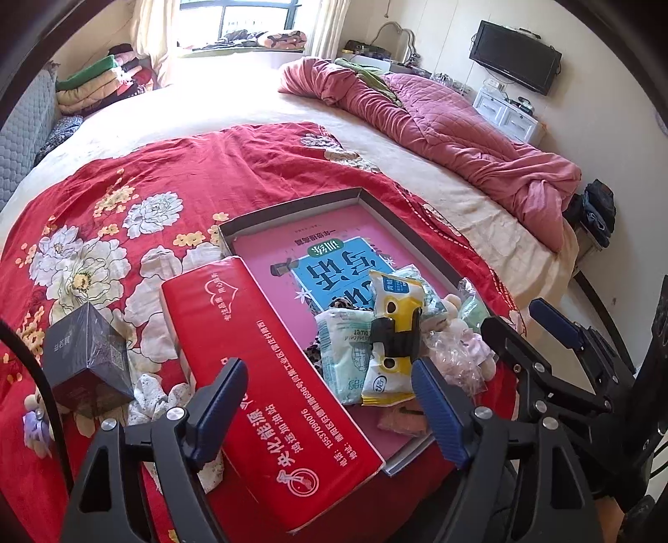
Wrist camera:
Point to a red box, then give the depth in cm.
Answer: (x=259, y=388), 13 cm
What's the depth of the point at (x=520, y=277) in this frame? No need to be exact.
Answer: roughly 39 cm
What's the camera depth reading for the point at (x=276, y=325)? No need to be exact.
Answer: roughly 16 cm
